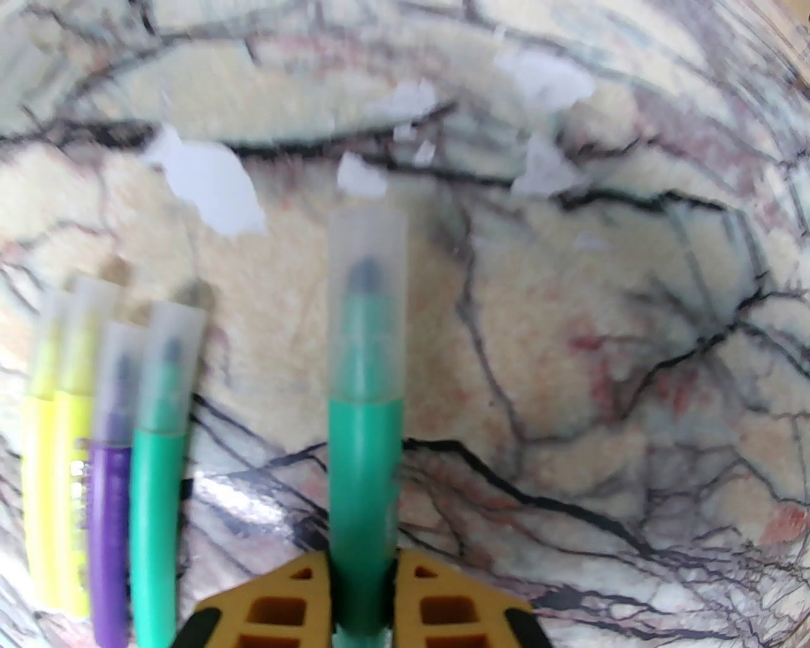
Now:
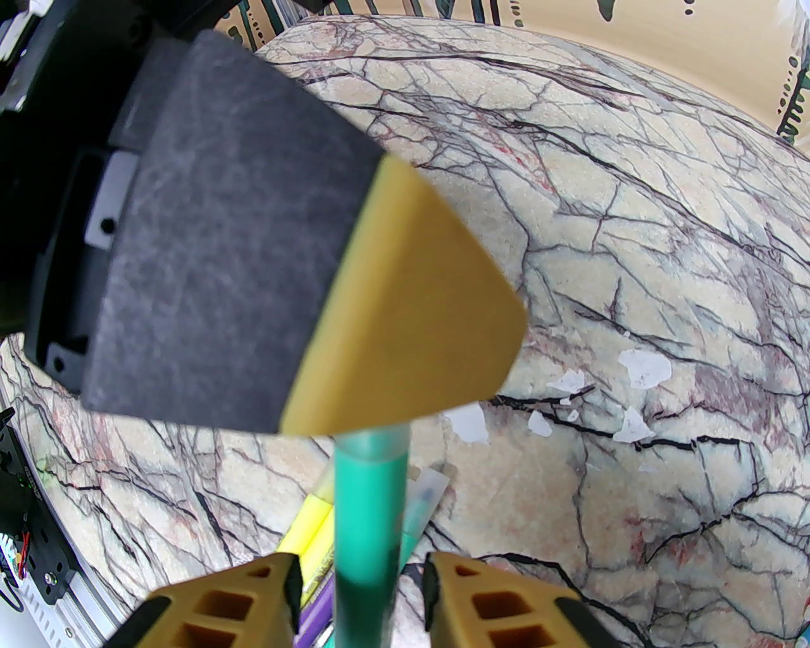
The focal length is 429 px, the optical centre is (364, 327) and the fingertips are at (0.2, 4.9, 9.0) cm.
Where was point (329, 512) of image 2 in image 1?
[52, 415]
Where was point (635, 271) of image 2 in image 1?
out of view
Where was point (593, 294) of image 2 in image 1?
out of view
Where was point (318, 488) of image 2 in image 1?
[33, 378]
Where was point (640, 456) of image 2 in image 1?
[572, 220]
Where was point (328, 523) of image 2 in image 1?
[56, 433]
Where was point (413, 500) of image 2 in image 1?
[151, 367]
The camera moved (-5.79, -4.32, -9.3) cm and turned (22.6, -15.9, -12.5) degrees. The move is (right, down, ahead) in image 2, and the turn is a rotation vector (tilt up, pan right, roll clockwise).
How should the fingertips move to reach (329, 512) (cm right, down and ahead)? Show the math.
Match in image 1: (52, 415)
Lens distortion: too large to triangulate
Estimated depth: about 20.4 cm
Right of the camera: about -1.8 cm
Down from the camera: about 9.5 cm
Offset = (right, down, depth) - fingertips = (-1.8, 9.5, 20.4) - (0.2, 4.9, 9.0) = (-2.0, 4.6, 11.4) cm
Is that point where the fingertips would close? no
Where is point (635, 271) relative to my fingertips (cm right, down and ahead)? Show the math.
Match in image 1: out of view, so can't triangulate
Estimated depth: about 22.9 cm
Right of the camera: about 17.3 cm
Down from the camera: about -3.6 cm
Offset = (right, down, depth) - fingertips = (17.3, -3.6, 22.9) - (0.2, 4.9, 9.0) = (17.1, -8.5, 13.9) cm
Is that point where the fingertips would close? no
